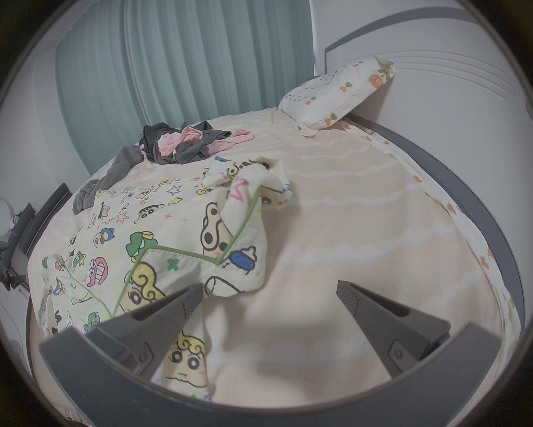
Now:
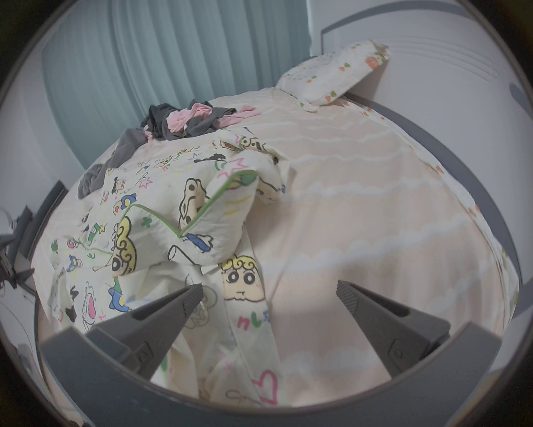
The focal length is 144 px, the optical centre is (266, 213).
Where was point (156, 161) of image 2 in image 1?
[139, 190]
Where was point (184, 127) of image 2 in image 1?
[173, 152]
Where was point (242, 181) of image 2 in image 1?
moved
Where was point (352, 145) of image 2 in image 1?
[350, 182]
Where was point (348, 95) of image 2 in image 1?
[350, 116]
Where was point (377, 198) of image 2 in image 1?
[370, 268]
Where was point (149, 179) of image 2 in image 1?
[127, 214]
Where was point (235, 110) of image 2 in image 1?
[229, 133]
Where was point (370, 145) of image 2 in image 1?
[371, 181]
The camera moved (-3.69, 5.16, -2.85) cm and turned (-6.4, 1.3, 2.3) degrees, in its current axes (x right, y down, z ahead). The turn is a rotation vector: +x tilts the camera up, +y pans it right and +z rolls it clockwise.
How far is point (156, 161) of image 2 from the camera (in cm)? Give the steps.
In image 1: (139, 190)
Lens distortion: too large to triangulate
Estimated depth: about 27.1 cm
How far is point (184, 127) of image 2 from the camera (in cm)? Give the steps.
In image 1: (173, 152)
Lens distortion: too large to triangulate
Estimated depth: about 33.9 cm
